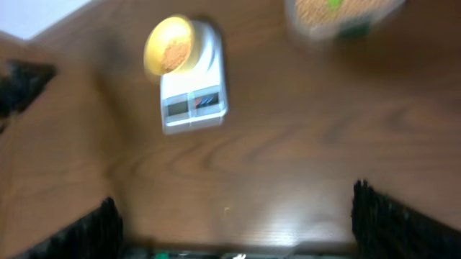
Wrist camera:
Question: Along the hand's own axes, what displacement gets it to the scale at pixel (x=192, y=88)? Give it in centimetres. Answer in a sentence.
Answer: It's 7.8 centimetres to the left, 5.9 centimetres down and 41.4 centimetres forward in the gripper's frame.

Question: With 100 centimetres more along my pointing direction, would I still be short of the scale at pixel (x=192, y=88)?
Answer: no

